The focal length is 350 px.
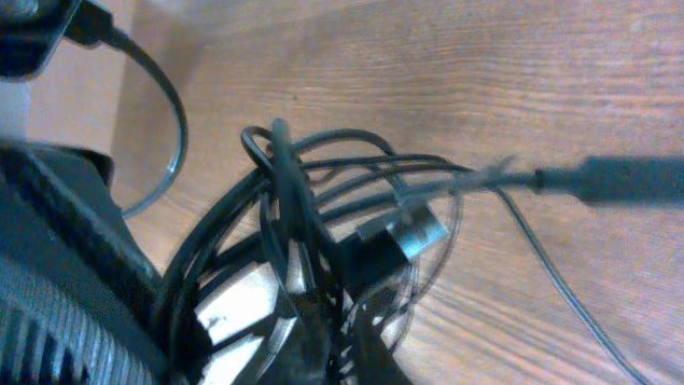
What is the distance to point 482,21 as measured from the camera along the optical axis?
0.880ft

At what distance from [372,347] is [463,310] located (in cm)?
21.2

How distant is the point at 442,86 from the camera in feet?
0.929

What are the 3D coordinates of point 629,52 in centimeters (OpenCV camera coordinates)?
(17.2, -8.4, 20.9)

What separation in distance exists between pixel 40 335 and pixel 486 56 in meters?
0.289

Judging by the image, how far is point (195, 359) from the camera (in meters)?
0.075

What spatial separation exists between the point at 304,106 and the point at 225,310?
0.270 m

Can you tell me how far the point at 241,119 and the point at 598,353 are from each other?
42.7 cm

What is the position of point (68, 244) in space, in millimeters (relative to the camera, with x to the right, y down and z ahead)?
(-64, 12, 81)

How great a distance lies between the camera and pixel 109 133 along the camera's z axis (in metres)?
0.778

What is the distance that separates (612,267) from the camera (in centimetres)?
20.3

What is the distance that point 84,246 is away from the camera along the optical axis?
8.2cm

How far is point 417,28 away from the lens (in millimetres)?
304

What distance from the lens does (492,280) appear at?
244 mm

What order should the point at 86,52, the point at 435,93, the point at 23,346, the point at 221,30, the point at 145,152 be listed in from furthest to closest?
the point at 86,52
the point at 145,152
the point at 221,30
the point at 435,93
the point at 23,346

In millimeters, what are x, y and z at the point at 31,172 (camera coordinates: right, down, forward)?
(-82, -5, 90)

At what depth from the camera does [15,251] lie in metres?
0.069

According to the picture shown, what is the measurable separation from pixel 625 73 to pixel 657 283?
12.2 cm

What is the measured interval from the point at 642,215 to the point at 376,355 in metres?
0.211

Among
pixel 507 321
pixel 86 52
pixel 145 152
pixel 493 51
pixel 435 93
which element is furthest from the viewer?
pixel 86 52

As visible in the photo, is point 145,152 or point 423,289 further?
point 145,152

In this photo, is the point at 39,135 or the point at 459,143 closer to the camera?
the point at 459,143

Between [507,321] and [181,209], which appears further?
[181,209]
